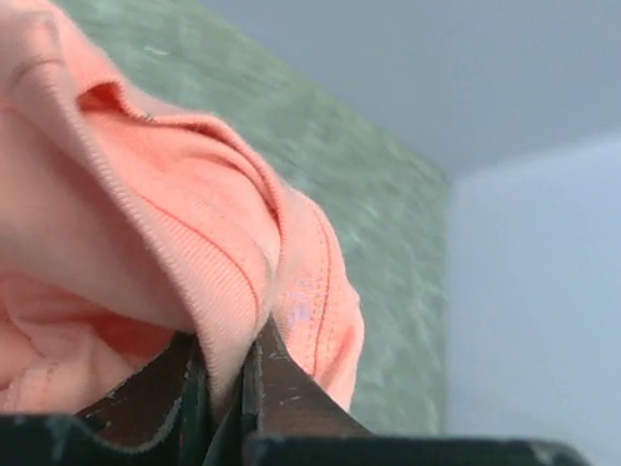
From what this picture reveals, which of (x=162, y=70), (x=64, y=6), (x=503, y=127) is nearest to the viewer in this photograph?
(x=64, y=6)

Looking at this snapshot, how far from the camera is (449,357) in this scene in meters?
0.969

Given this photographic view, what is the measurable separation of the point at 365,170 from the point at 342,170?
56 millimetres

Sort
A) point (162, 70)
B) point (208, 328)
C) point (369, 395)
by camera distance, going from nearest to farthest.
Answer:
point (208, 328) < point (162, 70) < point (369, 395)

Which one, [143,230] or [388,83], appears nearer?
[143,230]

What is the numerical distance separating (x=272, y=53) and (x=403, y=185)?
12.57 inches

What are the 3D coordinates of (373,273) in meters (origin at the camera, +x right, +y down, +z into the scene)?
(0.090, 0.059, 0.840)

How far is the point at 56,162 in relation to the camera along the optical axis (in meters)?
0.117

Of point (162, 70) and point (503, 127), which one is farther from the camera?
point (503, 127)

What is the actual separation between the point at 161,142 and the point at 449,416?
2.977 ft

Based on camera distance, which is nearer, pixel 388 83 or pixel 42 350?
pixel 42 350

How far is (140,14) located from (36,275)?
0.543m

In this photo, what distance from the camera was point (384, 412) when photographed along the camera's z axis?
0.800 meters

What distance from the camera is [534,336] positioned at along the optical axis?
89.7 centimetres

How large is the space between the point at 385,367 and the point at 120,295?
0.740 m

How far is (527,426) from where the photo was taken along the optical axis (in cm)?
86.5

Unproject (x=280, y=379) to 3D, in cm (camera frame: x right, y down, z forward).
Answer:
(-0.5, 2.4, 9.4)

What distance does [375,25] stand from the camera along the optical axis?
0.703 m

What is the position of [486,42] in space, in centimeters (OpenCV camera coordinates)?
(21.2, -23.2, 72.5)

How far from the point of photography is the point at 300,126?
76.9cm

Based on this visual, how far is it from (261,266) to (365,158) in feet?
2.537

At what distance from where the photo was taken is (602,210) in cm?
89.3

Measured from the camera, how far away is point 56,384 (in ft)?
0.418
